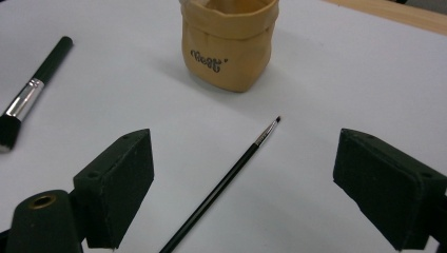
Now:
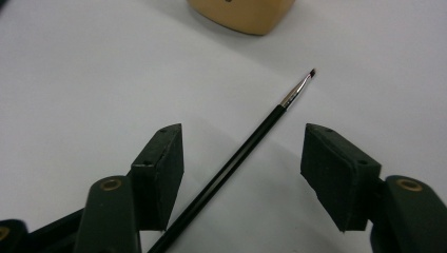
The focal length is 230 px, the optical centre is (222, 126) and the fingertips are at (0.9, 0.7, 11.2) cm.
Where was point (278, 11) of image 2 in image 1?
[253, 76]
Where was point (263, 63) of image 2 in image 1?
[243, 113]
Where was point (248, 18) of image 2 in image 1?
[231, 80]
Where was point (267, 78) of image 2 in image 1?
[245, 124]
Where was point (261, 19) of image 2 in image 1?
[241, 80]
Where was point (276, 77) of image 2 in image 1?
[253, 123]
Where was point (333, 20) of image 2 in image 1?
[296, 79]
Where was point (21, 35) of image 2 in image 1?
[67, 94]
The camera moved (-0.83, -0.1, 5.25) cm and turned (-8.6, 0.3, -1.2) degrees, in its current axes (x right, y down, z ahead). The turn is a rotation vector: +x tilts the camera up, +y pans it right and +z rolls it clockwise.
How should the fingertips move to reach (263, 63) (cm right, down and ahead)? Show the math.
Same point in image 1: (243, 113)
Lens distortion: small
Without the rotation = (243, 113) rotated by (8.6, -0.3, 1.2) degrees = (243, 78)
Disparity in x = 243 − 263 = -20 px
Pixels from centre = 243 − 222 = 21 px
Depth = (focal length × move right − pixels from centre × move ahead) ÷ disparity = (230 × (-0.83) − 21 × 5.25) ÷ (-20) = (-190.9 − 110.25) ÷ (-20) = -301.15 ÷ (-20) = 15.1 cm
Right of the camera = (x − centre x) × depth ÷ focal length = (263 − 222) × 15.1 ÷ 230 = 2.7 cm
Down from the camera = (y − centre y) × depth ÷ focal length = (63 − 126) × 15.1 ÷ 230 = -4.1 cm
From the fingertips = (right, down, depth) − fingertips = (2.7, -4.1, 15.1) − (0.9, 0.7, 11.2) = (1.8, -4.8, 3.9) cm
Would closing now pinch that exact spot? no
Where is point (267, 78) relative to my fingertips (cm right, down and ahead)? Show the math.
Same point in image 1: (245, 124)
Lens distortion: small
Without the rotation = (245, 124) rotated by (8.6, -0.3, 1.2) degrees = (244, 90)
Disparity in x = 244 − 267 = -23 px
Pixels from centre = 244 − 222 = 22 px
Depth = (focal length × move right − pixels from centre × move ahead) ÷ disparity = (230 × (-0.83) − 22 × 5.25) ÷ (-23) = (-190.9 − 115.5) ÷ (-23) = -306.4 ÷ (-23) = 13.3 cm
Right of the camera = (x − centre x) × depth ÷ focal length = (267 − 222) × 13.3 ÷ 230 = 2.6 cm
Down from the camera = (y − centre y) × depth ÷ focal length = (78 − 126) × 13.3 ÷ 230 = -2.8 cm
From the fingertips = (right, down, depth) − fingertips = (2.6, -2.8, 13.3) − (0.9, 0.7, 11.2) = (1.7, -3.5, 2.1) cm
Would closing now pinch that exact spot? no
